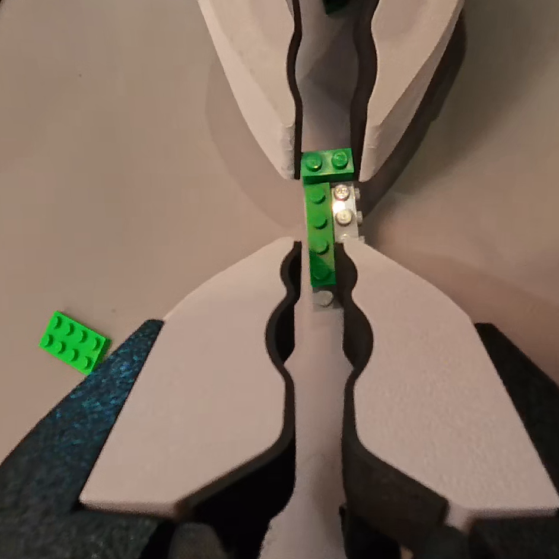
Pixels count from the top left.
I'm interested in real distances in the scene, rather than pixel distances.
how far is it the spot at [534, 20] to the spot at [158, 79]
Answer:
It comes to 16 centimeters.
Pick the farther one: the spot at [534, 20] or the spot at [158, 79].
Answer:
It would be the spot at [158, 79].
Does the spot at [359, 263] appear closer to the camera than the spot at [449, 340] in this picture? (Y/N)
Answer:
N
In this picture, how far from the camera is the spot at [260, 3]?
Answer:
Estimated at 13 centimeters.
In this photo, does the spot at [286, 466] lie less than 18 centimeters from the point the shot was taken from? (Y/N)
Answer:
Y
